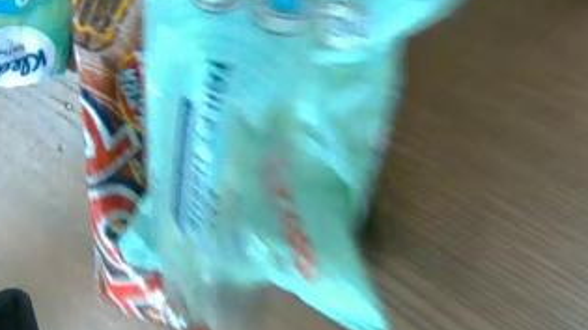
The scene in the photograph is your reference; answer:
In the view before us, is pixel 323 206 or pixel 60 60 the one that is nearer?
pixel 323 206

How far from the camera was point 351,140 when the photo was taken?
14.6 cm

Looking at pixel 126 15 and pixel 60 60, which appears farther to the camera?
pixel 60 60

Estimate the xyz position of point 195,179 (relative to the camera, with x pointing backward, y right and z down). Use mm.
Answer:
(-146, -23, 3)

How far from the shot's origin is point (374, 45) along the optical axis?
0.127m

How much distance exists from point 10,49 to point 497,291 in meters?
0.168

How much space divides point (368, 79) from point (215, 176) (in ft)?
0.138

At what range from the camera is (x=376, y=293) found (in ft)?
0.631

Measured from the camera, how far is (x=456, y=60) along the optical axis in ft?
0.493

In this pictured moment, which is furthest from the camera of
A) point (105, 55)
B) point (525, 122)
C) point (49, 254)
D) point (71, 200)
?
point (49, 254)

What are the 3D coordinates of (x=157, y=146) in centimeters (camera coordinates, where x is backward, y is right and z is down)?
(-14.8, -3.2, -0.5)

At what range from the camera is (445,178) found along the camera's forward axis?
16.5 centimetres

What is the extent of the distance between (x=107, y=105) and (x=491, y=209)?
11.1 cm

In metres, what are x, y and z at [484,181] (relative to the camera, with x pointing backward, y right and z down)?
(-0.159, 0.051, 0.004)

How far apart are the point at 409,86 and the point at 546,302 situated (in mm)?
69

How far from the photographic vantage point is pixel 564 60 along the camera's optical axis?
0.448 feet

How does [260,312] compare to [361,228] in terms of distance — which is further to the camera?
[260,312]

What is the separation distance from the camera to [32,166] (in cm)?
26.6

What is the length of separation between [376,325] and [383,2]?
0.093 meters

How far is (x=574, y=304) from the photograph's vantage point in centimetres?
15.9

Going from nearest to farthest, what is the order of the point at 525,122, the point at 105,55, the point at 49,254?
the point at 525,122
the point at 105,55
the point at 49,254

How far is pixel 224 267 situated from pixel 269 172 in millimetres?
30

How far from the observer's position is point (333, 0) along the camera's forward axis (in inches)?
4.84
